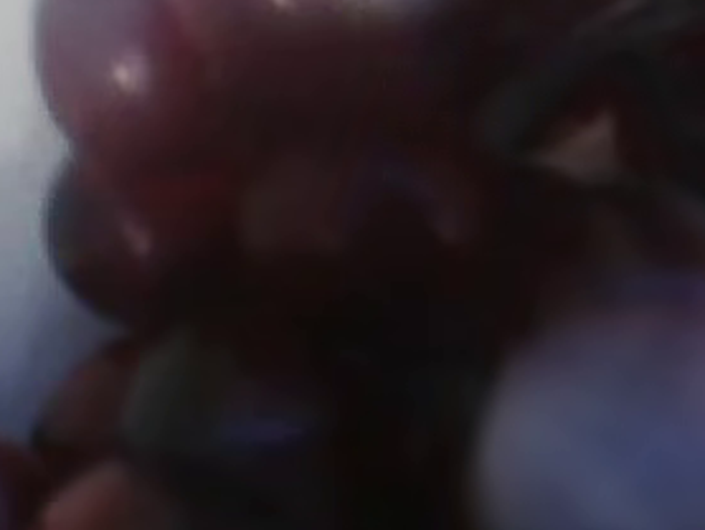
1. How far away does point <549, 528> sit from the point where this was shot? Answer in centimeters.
7.0
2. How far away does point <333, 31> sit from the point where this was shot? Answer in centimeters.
8.1
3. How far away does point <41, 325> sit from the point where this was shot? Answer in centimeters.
11.7
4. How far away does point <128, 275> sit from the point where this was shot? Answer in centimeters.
9.5
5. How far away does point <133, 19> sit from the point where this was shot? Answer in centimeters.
8.9
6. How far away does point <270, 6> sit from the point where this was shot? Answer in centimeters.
8.1
